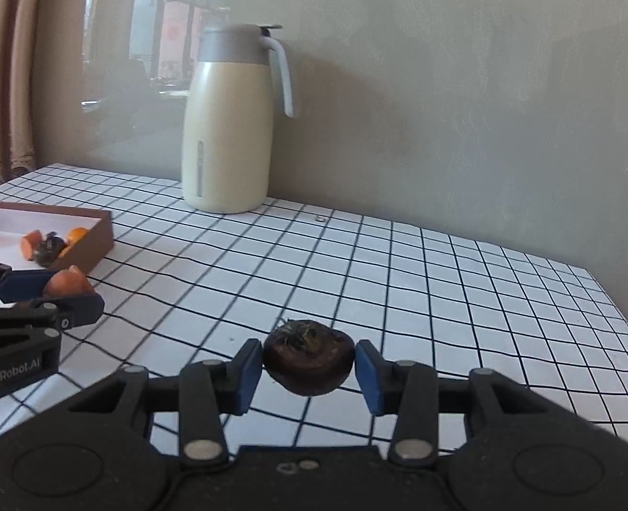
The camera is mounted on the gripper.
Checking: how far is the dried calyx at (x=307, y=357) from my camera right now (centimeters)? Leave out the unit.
13.0

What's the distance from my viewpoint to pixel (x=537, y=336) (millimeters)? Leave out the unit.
330

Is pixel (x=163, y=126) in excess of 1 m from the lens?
No.

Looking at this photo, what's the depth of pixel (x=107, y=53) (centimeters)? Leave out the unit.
55.4

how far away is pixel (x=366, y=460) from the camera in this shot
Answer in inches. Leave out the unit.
2.1

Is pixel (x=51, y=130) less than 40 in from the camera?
Yes.

